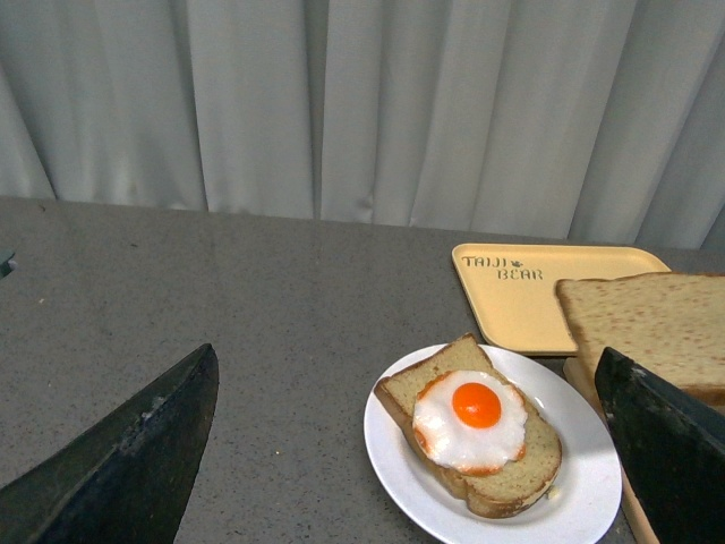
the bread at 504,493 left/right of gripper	right
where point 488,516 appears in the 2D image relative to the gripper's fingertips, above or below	below
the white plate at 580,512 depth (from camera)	32.1 cm
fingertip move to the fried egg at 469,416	7.1 cm right / 19.2 cm down / 16.3 cm forward
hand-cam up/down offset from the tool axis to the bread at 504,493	22.5 cm down
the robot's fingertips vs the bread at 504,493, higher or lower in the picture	higher
